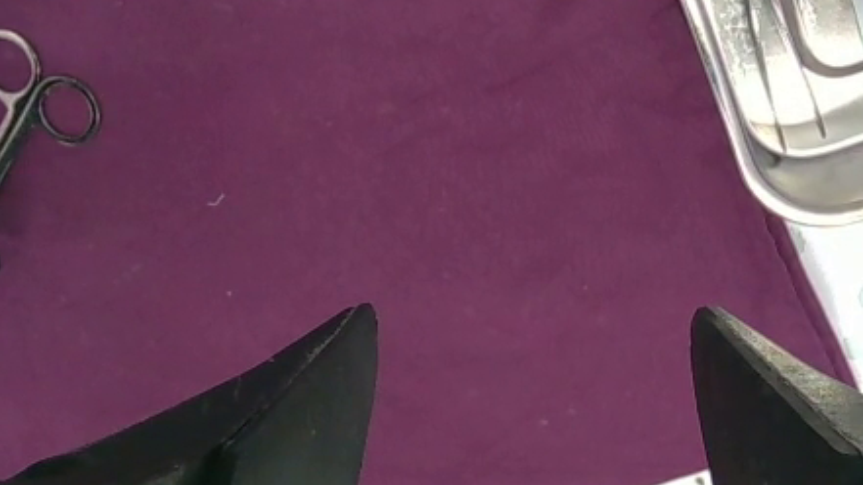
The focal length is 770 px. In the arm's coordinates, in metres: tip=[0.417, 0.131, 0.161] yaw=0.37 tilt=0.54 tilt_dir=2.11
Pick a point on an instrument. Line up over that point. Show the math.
Instrument: pixel (26, 104)
Going straight down, the gripper lands at: (576, 150)
Offset right in the image: about -0.216 m
Offset up in the image: about 0.013 m
Image right, in the arm's axes = (cos(yaw), sin(yaw)) = (cos(0.37), sin(0.37)) = (0.932, 0.362)
Image up, in the arm's axes = (-sin(yaw), cos(yaw)) = (-0.362, 0.932)
Move = offset right * image right + offset up * image up = -0.216 * (0.932, 0.362) + 0.013 * (-0.362, 0.932) = (-0.206, -0.066) m
Goal = tip + move = (0.417, 0.131) + (-0.206, -0.066) = (0.211, 0.065) m
Length of the move = sqrt((-0.206)^2 + (-0.066)^2) = 0.216 m
Lined up to begin with (within 0.02 m)? 0.216 >= 0.02, so no
